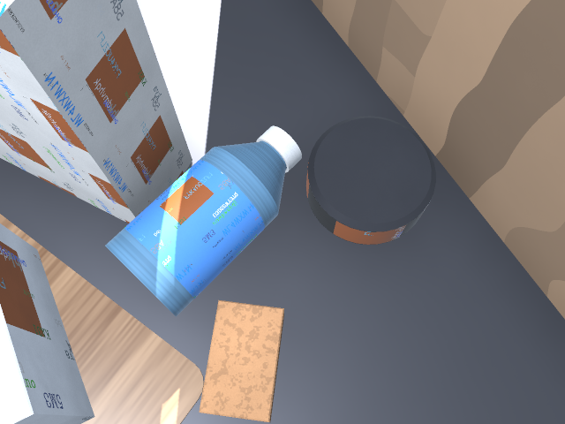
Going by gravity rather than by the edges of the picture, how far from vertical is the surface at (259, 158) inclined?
55°
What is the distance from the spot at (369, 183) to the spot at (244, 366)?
5.5 inches
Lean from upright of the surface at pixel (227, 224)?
48°
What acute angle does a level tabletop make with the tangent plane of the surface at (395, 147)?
0°
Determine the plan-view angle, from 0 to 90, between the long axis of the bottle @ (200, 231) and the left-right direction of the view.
47°
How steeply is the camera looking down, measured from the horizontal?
68°
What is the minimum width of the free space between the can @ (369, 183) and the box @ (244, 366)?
2.5 inches
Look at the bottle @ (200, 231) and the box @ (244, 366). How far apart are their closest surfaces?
0.5 inches
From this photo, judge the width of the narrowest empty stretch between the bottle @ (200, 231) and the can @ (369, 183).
0.2 inches
